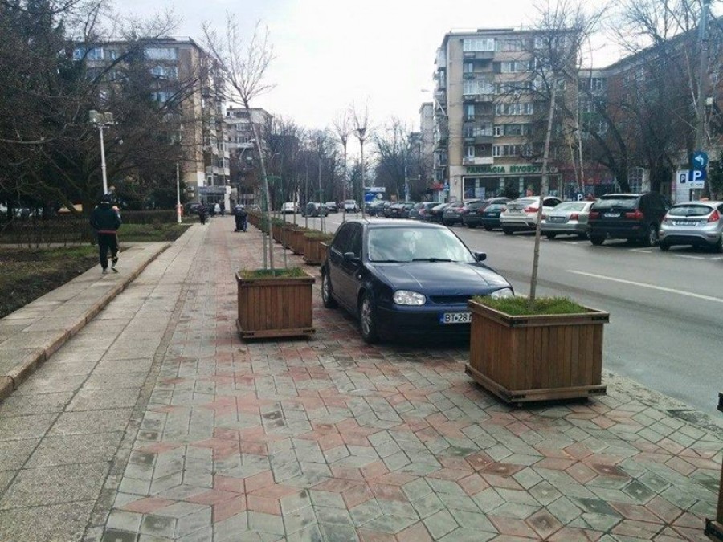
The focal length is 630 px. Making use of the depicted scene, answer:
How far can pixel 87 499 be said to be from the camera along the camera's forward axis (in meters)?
3.64

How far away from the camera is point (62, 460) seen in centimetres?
420

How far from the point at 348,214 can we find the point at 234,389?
205 ft

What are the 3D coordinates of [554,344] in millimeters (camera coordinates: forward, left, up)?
(5020, -1532, -586)

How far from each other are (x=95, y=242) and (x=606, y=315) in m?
22.9

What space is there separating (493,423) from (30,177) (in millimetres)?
23800

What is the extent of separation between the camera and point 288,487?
3752mm

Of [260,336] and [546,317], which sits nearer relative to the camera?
[546,317]

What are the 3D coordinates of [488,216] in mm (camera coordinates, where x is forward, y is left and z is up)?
(32500, -6538, 2805)

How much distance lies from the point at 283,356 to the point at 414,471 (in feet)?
10.5

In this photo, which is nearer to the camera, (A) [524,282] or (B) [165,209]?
(A) [524,282]

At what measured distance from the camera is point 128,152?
83.2 ft

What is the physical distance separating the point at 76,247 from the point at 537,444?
21197 millimetres

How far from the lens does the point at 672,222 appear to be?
19062 millimetres

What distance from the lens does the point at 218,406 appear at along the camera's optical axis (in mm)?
5242

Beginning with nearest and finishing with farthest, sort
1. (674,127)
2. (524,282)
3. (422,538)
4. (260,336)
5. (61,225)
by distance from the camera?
(422,538)
(260,336)
(524,282)
(61,225)
(674,127)

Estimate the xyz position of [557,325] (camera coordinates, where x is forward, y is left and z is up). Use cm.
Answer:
(498, -154, -43)

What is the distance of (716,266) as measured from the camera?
1507 cm

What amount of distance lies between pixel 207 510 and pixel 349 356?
3.51m

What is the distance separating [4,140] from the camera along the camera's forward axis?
10.2m

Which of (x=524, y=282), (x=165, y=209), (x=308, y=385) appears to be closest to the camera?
(x=308, y=385)

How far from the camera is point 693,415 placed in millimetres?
4945

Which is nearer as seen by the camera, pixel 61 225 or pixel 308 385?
pixel 308 385
